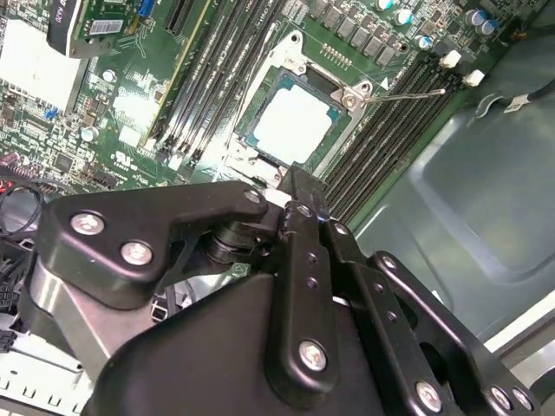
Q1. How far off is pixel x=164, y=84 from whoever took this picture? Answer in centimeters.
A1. about 23.2 cm

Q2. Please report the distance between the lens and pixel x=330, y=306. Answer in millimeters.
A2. about 78 mm

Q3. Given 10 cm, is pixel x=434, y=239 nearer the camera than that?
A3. no

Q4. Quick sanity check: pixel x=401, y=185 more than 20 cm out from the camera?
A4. yes

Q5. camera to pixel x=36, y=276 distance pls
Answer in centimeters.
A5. about 7.0 cm

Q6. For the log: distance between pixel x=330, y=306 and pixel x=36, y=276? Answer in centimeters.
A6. about 6.3 cm

